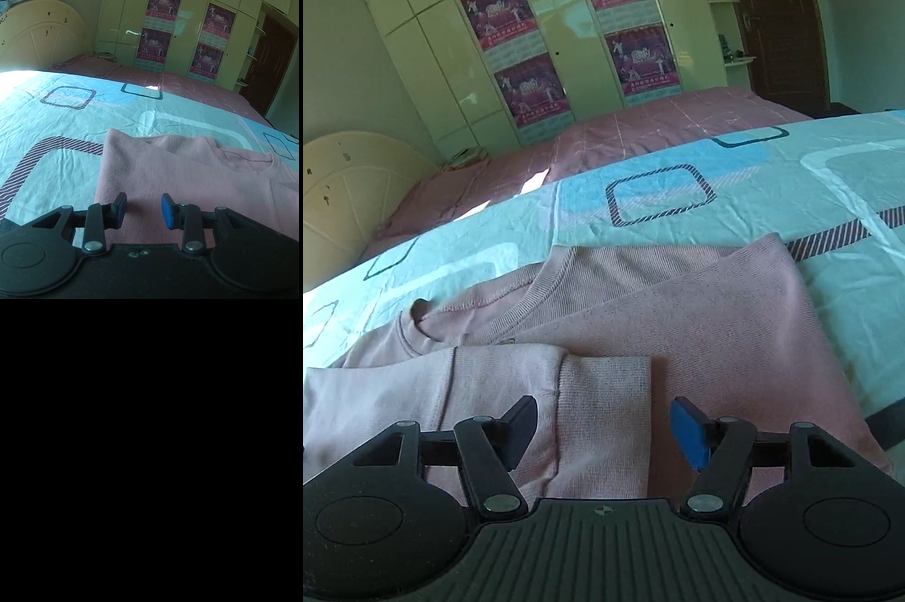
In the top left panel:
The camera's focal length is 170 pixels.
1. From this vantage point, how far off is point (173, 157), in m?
I'd estimate 0.245 m.
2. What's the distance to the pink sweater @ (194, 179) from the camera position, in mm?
It's 221 mm away.
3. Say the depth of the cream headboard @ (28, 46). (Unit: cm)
I'd say 75.7 cm.
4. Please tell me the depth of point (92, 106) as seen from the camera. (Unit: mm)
It's about 316 mm away.
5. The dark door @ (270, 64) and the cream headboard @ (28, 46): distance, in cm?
Best guess: 349.5 cm.
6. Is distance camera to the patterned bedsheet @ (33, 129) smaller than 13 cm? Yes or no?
no
